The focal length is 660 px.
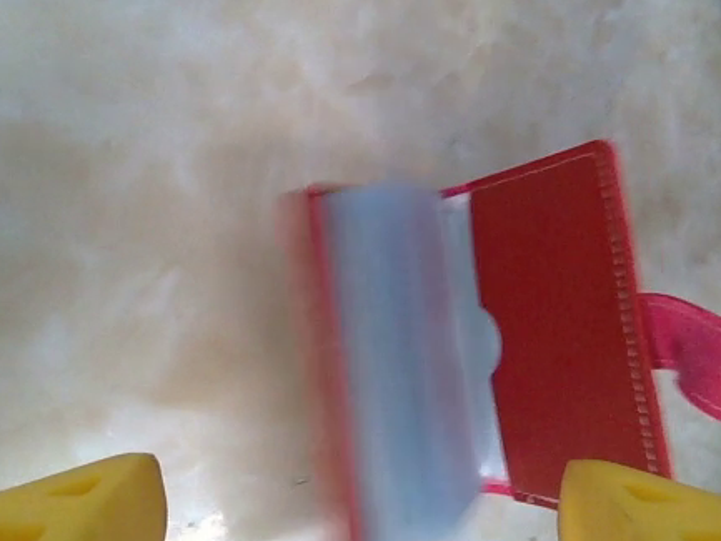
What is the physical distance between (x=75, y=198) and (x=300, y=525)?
0.11 metres

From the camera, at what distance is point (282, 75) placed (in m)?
0.20

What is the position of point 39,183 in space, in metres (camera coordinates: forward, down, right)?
(0.150, -0.020, -0.074)

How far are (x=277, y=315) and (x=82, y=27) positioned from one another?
9.1 centimetres

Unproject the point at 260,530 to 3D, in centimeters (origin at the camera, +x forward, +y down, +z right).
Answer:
(18.0, 7.1, -2.7)

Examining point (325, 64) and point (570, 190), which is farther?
point (325, 64)

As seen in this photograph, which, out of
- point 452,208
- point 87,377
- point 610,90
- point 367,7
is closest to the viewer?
point 87,377

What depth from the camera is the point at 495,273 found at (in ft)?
0.63

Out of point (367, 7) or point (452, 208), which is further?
point (367, 7)

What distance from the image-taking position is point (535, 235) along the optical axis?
0.599ft

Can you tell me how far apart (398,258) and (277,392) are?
2.04 inches

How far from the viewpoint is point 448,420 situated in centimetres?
18.2

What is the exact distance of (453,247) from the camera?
0.20 metres

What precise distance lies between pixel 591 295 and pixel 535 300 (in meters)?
0.02

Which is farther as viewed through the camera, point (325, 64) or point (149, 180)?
point (325, 64)

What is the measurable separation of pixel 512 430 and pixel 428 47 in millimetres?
139

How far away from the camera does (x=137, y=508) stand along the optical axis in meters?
0.09

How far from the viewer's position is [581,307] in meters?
0.17

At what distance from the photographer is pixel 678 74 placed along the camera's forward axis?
0.38 metres

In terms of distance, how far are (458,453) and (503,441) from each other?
0.065 feet

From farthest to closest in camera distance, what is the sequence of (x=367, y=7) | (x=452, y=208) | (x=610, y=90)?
(x=610, y=90) > (x=367, y=7) > (x=452, y=208)

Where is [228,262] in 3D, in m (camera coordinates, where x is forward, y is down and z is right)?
(0.180, -0.002, -0.036)

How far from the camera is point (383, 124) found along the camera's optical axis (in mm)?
222
